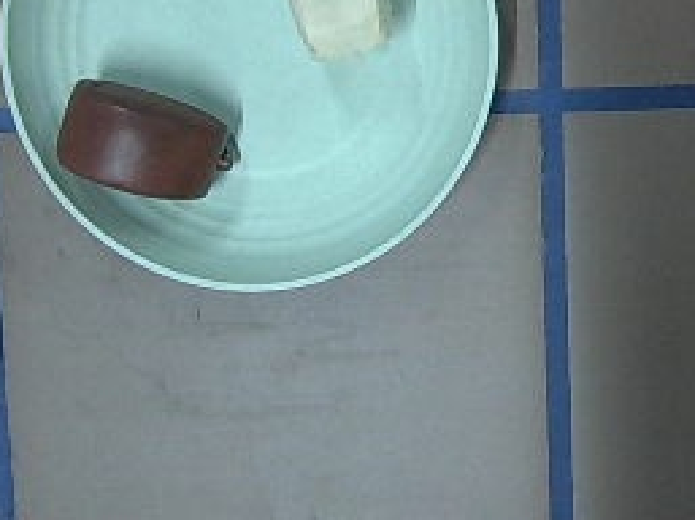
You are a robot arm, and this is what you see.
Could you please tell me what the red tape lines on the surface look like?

The tape lines are actually blue rather than red, and they cross each other on the greyish surface.

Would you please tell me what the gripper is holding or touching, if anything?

No gripper is visible in this photo, so nothing can be seen being held or touched by it.

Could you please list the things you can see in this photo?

I can see a round pale green dish holding a reddish-brown object and a cream-coloured object, on a greyish surface marked with blue tape.

Compared to 9.8 centimetres, is the object at (141, 139) wider?

nope

The object at (141, 139): how long (cm)?

approximately 6.8 centimetres

